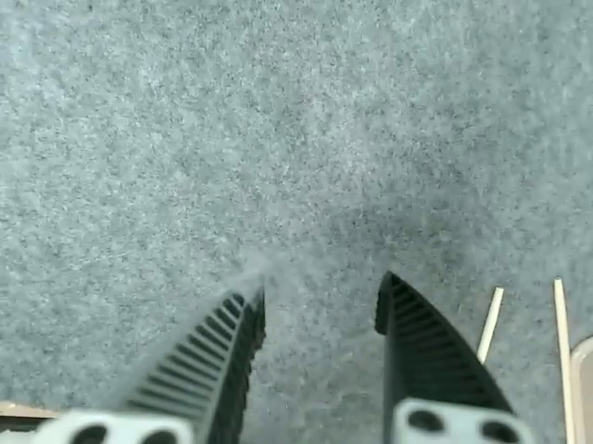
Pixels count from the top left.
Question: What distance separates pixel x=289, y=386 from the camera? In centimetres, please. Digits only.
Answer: 26.3

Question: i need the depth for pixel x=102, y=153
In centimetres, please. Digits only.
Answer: 21.1

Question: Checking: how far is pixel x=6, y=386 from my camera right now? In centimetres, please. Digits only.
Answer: 23.8

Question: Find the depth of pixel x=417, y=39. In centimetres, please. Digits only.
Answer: 21.5

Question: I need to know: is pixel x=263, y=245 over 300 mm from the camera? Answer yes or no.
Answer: No.

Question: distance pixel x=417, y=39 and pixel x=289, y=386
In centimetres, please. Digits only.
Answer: 21.3

